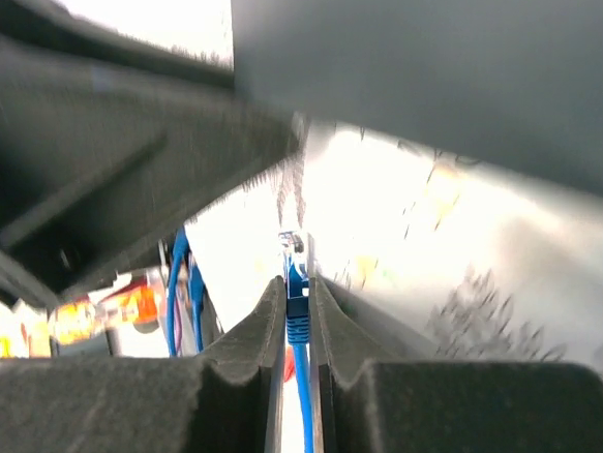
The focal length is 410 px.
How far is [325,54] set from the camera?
11.3 centimetres

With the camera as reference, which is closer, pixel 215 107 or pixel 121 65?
pixel 215 107

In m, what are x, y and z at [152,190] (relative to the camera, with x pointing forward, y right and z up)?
(0.112, -0.041, 0.010)

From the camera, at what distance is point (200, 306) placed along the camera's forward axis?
14.94 inches

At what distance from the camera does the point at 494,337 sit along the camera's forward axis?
8.3cm

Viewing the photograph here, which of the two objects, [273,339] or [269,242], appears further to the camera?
[269,242]

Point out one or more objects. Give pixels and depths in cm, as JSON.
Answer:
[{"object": "blue plug", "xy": [297, 304], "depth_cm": 13.7}]

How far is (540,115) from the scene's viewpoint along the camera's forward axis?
66 millimetres

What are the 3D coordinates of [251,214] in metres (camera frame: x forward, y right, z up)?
(0.198, -0.024, 0.006)

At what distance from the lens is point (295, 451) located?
8.13 inches

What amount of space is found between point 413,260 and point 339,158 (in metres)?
0.038

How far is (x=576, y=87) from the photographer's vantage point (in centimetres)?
6.0

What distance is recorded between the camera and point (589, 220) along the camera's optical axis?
0.063 metres

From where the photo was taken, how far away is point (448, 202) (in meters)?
0.087

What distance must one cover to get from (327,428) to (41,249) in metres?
0.094

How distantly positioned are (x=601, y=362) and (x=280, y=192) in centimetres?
11.9

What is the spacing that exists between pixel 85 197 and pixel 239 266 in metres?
0.132

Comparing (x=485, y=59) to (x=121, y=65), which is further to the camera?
(x=121, y=65)
